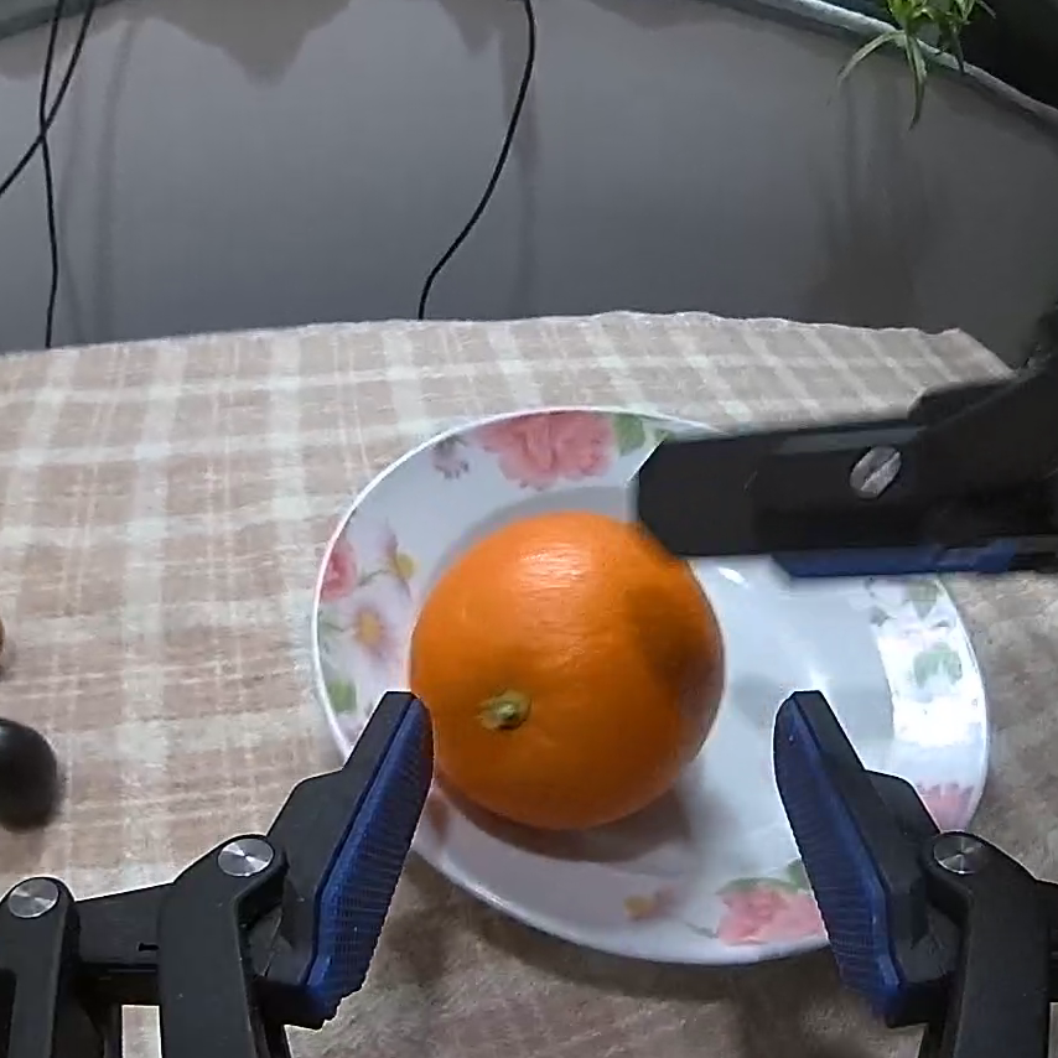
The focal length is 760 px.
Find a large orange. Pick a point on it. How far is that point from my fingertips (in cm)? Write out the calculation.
Where the fingertips would meet: at (601, 708), depth ~ 13.1 cm
Large orange: at (568, 652), depth ~ 12.4 cm
Ahead = object depth - fingertip depth = 12.4 - 13.1 = -0.7 cm
Right of the fingertips ~ -0.5 cm
Down from the fingertips ~ -1.1 cm
Straight-line distance = sqrt(ahead**2 + right**2 + down**2) = sqrt((-0.7)**2 + (-0.5)**2 + (-1.1)**2) = 1.4 cm
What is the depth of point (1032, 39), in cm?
133.9
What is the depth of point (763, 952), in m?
0.12
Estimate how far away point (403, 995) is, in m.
0.13
